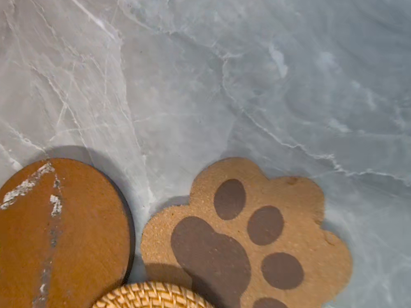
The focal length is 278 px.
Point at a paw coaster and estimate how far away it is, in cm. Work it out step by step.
Pixel: (246, 250)
Edges: (218, 301), (312, 180)
Size in the image = sqrt((312 - 218)^2 + (301 - 180)^2) = 153 px
Actual size: about 9.2 cm
Depth = focal length * actual size / size in the image = 278 * 9.2 / 153 = 16.7 cm
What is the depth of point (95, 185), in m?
0.19
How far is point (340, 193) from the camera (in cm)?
17.4
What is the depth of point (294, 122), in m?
0.18
